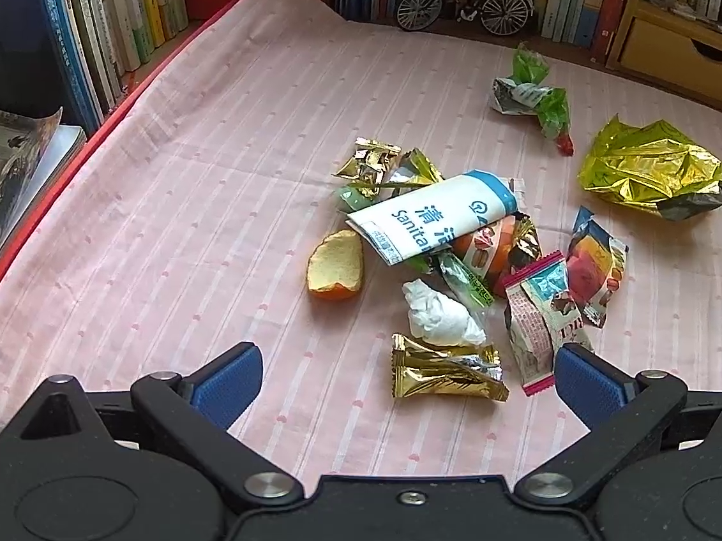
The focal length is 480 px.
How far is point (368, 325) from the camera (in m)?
0.327
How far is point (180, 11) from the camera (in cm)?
55.2
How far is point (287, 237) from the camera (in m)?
0.367
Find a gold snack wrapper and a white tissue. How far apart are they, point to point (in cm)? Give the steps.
Gold snack wrapper: pixel (374, 159), depth ≈ 37.8 cm
White tissue: pixel (438, 320), depth ≈ 30.4 cm
Difference across the image ≈ 12.4 cm
Depth difference = 37.8 - 30.4 = 7.4 cm
Straight-line distance = √(difference across the image² + depth difference²) = √(12.4² + 7.4²) = 14.4 cm
